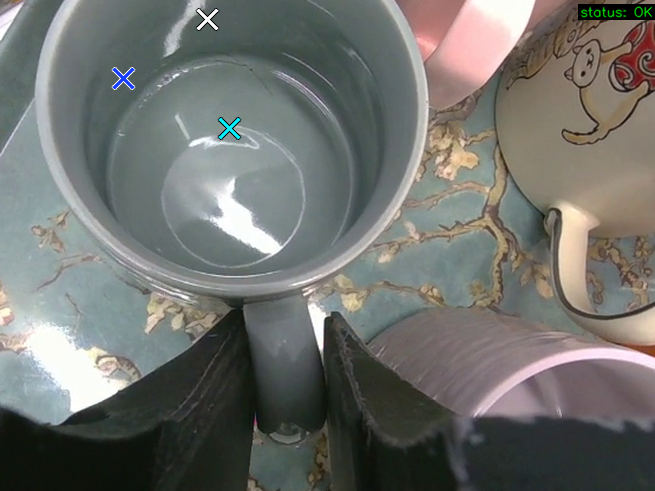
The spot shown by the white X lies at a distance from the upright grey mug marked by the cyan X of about 3.0 cm.
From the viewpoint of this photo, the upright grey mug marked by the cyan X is 15.4 cm away.
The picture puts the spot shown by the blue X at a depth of 13.7 cm.
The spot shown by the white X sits 13.9 cm from the camera.
